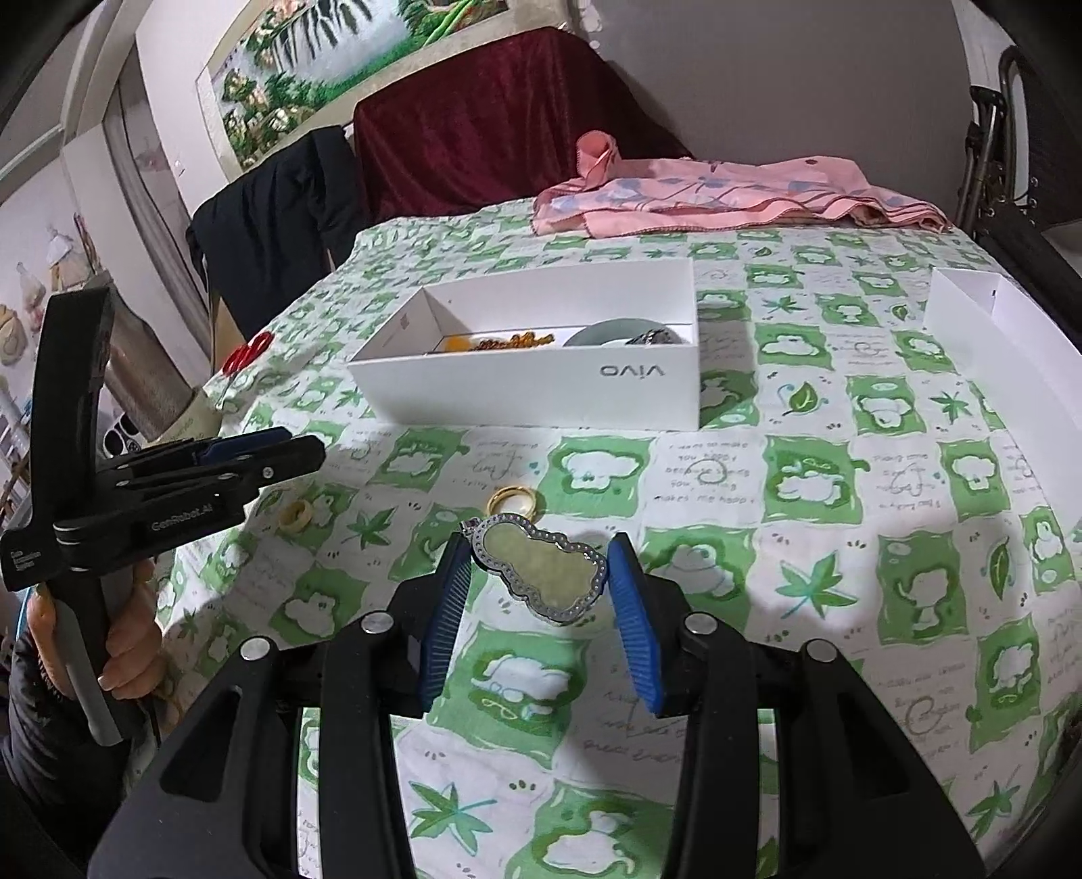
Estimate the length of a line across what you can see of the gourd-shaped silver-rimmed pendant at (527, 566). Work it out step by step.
True size ≈ 2.3 cm
Opposite edges: (514, 597), (544, 530)
Size in pixels = √((544 - 514)² + (597 - 530)²) = 73 px
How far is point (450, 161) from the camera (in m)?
0.56
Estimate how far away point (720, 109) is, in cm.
50.8
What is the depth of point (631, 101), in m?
0.53
